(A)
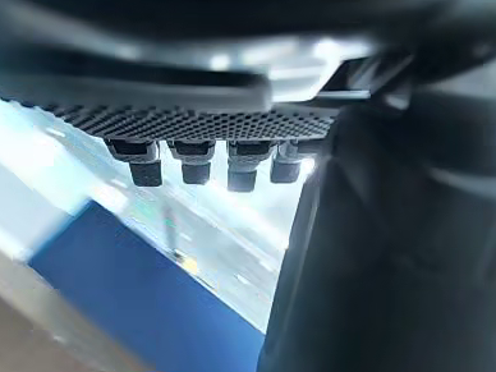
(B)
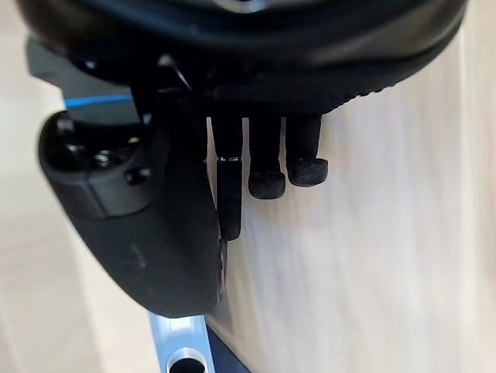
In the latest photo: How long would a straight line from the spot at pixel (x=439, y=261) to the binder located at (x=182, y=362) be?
16cm.
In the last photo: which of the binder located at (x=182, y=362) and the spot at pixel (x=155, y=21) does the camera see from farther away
The binder located at (x=182, y=362).
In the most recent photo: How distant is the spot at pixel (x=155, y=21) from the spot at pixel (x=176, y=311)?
7cm.
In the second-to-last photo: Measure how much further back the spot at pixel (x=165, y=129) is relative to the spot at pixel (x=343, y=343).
3cm.
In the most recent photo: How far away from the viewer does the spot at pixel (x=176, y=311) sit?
7cm.
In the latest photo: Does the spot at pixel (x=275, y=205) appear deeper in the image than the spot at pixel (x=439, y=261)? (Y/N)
Y.
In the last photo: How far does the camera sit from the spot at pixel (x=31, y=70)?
4cm.
